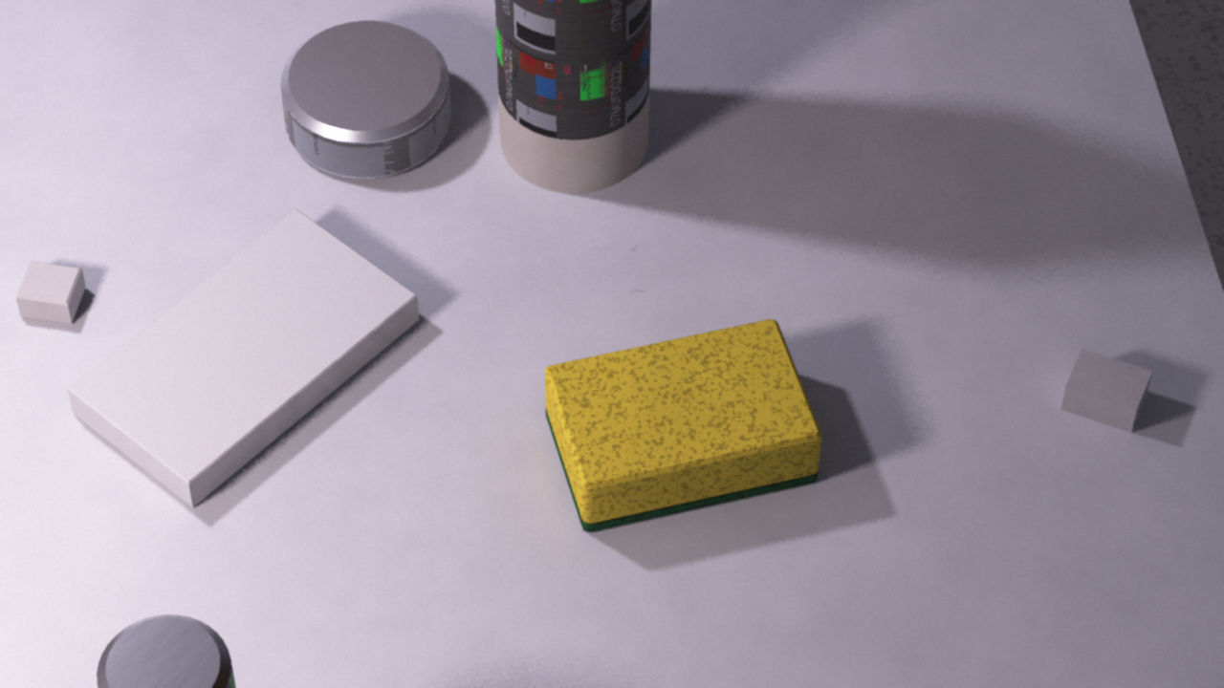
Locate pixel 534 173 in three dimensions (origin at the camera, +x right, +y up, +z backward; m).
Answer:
(-0.039, 0.086, -1.524)

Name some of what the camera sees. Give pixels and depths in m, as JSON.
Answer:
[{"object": "box", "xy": [243, 356], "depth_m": 1.435}, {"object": "sponge", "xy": [682, 424], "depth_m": 1.390}]

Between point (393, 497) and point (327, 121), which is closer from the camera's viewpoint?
point (393, 497)

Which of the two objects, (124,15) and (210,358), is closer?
(210,358)

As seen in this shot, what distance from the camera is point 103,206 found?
1520mm

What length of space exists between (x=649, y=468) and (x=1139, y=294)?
0.279 m

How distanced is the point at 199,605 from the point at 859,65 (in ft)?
1.522

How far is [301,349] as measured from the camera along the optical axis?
1.438m

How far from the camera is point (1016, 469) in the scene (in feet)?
4.661

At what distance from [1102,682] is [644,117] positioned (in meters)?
0.374

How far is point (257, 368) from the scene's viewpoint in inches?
56.32

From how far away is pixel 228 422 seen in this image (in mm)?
1410

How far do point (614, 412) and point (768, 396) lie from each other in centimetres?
7.2

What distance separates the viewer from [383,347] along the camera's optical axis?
146.2cm

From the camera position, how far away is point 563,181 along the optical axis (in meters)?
1.520

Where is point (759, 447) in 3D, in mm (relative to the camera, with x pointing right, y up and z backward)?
(67, -47, -1383)

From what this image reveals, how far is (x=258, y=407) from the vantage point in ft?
4.646

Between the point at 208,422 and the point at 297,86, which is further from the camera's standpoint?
the point at 297,86
